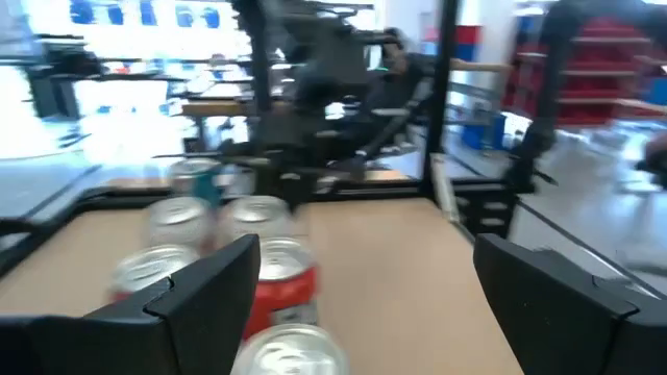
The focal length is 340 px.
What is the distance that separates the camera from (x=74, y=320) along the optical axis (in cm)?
4.0

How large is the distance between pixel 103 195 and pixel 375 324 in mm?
625

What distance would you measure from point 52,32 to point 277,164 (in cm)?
438.4

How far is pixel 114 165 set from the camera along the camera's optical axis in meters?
3.133

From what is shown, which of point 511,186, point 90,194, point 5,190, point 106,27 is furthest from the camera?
point 106,27

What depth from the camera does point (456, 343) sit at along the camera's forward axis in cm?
42.1

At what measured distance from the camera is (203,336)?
7.1 cm

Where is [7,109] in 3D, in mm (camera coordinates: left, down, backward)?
(3503, -859, -3557)

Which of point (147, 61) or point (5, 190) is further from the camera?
point (147, 61)

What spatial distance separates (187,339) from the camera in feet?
0.212

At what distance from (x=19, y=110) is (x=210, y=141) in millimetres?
3101

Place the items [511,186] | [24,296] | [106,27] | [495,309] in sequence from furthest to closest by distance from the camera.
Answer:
[106,27] > [511,186] > [24,296] > [495,309]

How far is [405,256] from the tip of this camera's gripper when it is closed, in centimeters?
49.2

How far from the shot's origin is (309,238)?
61.9 cm

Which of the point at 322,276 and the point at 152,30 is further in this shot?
the point at 152,30

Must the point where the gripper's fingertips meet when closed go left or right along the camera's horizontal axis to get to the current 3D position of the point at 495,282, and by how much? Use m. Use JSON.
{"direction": "right", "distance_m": 0.035}

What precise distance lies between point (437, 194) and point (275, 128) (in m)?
0.459

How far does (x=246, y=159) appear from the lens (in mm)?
401

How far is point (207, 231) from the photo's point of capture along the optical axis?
12.67 inches

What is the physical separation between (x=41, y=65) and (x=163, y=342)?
186.33 inches

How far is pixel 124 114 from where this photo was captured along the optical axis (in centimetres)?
362.7

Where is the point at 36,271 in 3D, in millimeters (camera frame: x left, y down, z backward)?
(438, 118, -487)

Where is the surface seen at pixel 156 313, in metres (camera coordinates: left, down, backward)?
(0.032, 0.021, -0.059)

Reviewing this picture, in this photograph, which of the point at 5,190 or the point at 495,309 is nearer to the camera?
the point at 495,309

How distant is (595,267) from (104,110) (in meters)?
4.607

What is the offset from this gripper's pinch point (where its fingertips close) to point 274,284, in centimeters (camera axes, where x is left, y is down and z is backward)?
(5.4, 4.7, -12.6)

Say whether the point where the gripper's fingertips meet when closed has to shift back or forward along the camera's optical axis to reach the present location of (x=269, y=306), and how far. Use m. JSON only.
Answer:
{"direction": "forward", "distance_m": 0.125}
